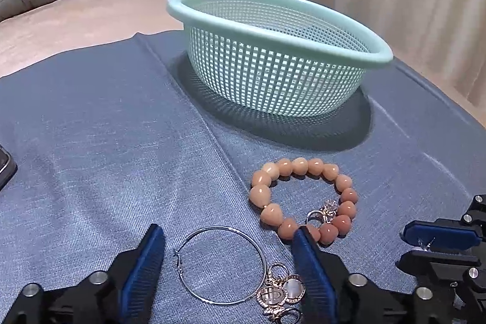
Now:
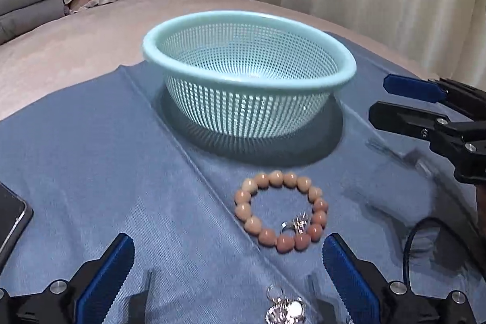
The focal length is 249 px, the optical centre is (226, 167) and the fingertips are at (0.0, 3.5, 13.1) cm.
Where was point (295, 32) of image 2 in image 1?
[324, 18]
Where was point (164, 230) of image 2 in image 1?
[166, 205]
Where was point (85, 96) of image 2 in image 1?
[97, 58]
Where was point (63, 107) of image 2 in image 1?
[72, 66]
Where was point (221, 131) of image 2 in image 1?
[243, 103]
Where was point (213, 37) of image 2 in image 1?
[239, 12]
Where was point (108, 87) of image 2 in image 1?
[123, 52]
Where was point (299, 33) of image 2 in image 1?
[329, 19]
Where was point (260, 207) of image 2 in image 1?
[281, 191]
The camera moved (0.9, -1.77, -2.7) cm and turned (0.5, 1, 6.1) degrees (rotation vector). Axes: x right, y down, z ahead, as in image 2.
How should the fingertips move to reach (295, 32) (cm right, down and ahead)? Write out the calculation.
In image 1: (324, 18)
Lens distortion: too large to triangulate
Depth: about 27.2 cm
Right of the camera: about 8.6 cm
Down from the camera: about -17.0 cm
Offset = (right, down, depth) - fingertips = (8.6, -17.0, 27.2) - (0.0, 3.5, 13.1) = (8.6, -20.5, 14.1) cm
Between the fingers? no
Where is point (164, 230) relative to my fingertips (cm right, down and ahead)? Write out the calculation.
In image 1: (166, 205)
Lens distortion: too large to triangulate
Depth: about 15.8 cm
Right of the camera: about -4.2 cm
Down from the camera: about 4.2 cm
Offset = (right, down, depth) - fingertips = (-4.2, 4.2, 15.8) - (0.0, 3.5, 13.1) = (-4.2, 0.7, 2.7) cm
Between the fingers? no
